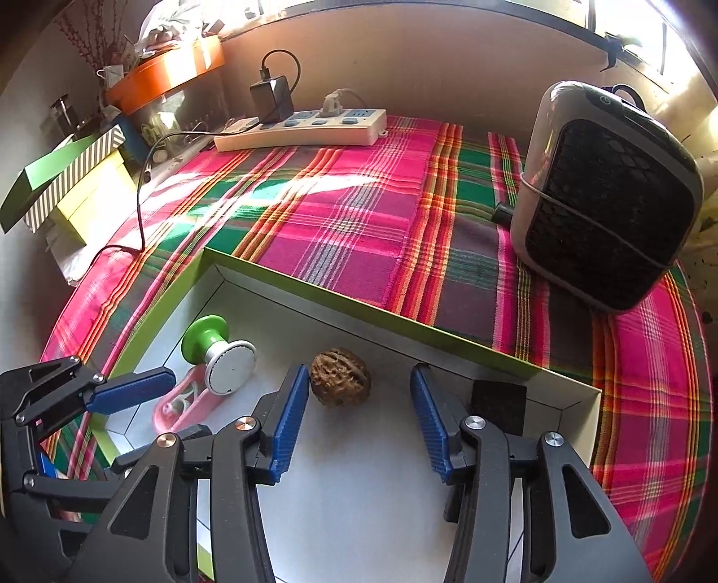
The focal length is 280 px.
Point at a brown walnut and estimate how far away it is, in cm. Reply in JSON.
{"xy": [341, 377], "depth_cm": 11.9}
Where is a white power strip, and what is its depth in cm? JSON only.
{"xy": [305, 128], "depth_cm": 28.6}
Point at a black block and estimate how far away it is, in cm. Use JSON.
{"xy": [498, 399], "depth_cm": 10.3}
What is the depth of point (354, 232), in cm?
20.1
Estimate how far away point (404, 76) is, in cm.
32.0
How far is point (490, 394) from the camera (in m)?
0.105
